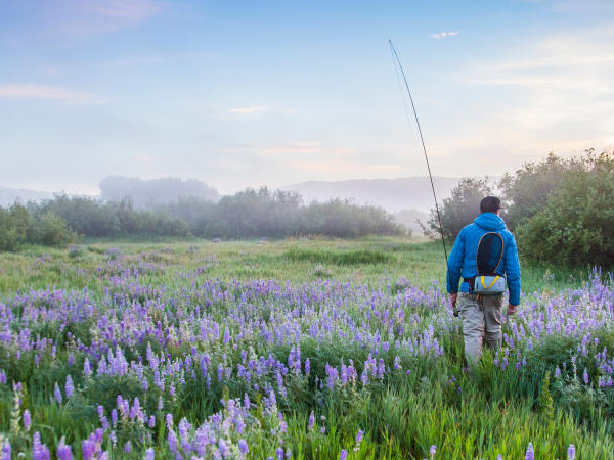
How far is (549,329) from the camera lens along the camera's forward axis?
5606 millimetres

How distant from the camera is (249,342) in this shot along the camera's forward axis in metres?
5.92

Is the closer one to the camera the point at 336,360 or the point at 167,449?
the point at 167,449

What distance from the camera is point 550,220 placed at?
13.2 metres

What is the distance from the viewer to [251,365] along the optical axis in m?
4.91

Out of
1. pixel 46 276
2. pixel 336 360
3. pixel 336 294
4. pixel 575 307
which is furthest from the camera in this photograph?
pixel 46 276

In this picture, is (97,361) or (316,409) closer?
(316,409)

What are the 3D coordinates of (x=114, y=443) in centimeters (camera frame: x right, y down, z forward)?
(-127, 144, 350)

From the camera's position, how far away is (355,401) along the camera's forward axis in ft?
13.8

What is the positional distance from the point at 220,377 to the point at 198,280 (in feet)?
20.7

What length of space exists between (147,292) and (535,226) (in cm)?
1055

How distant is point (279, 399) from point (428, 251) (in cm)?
1760

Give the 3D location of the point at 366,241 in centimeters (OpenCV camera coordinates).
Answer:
(367, 71, 2901)

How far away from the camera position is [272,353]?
5.41 meters

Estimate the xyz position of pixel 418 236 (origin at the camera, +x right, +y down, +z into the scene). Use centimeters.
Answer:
(916, 55, 3902)

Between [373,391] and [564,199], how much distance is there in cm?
1119

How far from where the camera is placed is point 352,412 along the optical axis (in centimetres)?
413

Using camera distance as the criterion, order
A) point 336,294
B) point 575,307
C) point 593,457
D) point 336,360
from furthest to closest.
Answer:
point 336,294 > point 575,307 > point 336,360 > point 593,457

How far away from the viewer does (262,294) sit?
31.2ft

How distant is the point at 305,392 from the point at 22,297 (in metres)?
5.92

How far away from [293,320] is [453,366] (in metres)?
2.30

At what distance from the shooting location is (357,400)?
4302mm

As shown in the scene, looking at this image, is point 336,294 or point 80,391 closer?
point 80,391
